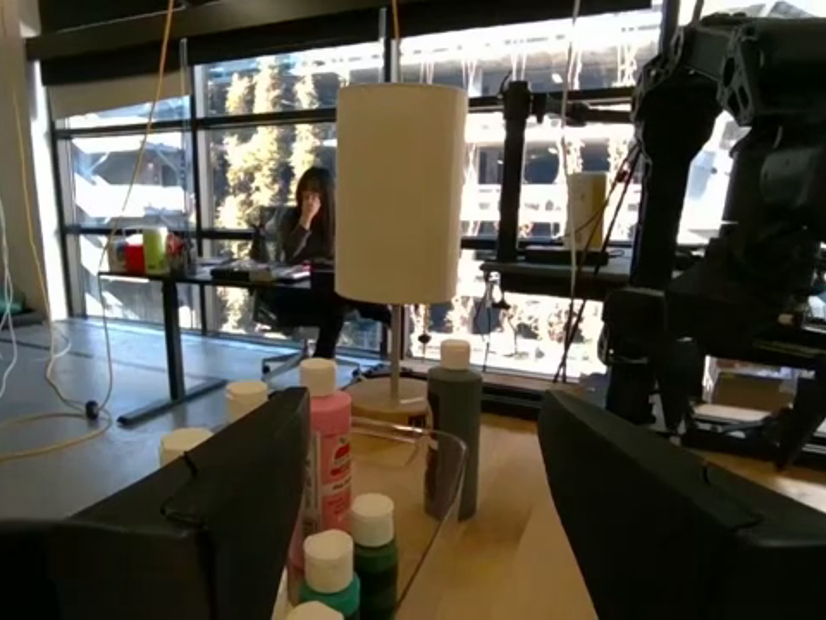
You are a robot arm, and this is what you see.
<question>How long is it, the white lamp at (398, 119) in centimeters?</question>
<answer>29.7</answer>
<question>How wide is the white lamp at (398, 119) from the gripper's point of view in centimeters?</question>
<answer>14.7</answer>
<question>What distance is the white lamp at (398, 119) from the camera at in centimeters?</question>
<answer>60.8</answer>
